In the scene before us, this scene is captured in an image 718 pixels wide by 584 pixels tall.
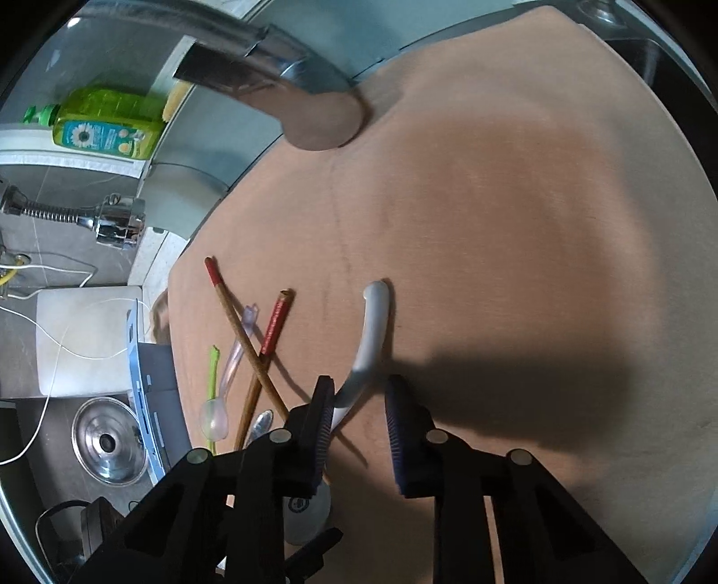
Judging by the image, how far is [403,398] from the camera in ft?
0.333

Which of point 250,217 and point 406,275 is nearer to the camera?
point 406,275

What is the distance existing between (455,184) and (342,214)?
0.199ft

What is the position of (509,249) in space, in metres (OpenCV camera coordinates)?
(0.056, -0.023, 0.092)

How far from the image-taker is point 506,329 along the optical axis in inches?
3.68

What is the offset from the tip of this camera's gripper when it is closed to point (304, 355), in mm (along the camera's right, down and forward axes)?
(-33, -12, 25)

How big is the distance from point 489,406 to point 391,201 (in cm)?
9.9

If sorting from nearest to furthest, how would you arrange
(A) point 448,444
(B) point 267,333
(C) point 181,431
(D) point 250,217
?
(A) point 448,444 < (B) point 267,333 < (D) point 250,217 < (C) point 181,431

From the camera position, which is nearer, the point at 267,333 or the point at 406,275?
the point at 406,275

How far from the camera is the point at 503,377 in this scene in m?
0.094

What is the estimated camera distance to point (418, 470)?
6.9 cm

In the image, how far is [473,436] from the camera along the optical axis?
9.9cm

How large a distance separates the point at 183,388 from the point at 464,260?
0.365m

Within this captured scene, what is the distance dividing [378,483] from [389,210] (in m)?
0.137

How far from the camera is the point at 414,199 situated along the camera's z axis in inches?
4.52

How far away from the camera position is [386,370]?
124 mm

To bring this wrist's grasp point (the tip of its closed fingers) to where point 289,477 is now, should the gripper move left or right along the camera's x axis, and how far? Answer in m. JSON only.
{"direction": "left", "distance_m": 0.020}

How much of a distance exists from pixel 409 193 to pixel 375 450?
0.125 metres

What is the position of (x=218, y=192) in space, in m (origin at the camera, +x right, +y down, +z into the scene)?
(-0.173, -0.143, 0.283)

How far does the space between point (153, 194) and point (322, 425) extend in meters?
0.333

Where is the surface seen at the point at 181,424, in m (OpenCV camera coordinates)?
(-0.261, 0.165, 0.319)

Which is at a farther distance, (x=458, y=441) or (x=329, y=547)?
(x=329, y=547)

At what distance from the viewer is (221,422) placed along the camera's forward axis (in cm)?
20.8

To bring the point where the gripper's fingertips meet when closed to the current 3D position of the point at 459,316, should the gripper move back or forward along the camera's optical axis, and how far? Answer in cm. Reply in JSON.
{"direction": "back", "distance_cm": 2.5}

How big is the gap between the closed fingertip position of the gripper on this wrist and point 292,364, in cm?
5.3

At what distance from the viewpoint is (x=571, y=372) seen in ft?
0.255

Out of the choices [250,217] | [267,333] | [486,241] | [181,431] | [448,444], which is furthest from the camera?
[181,431]
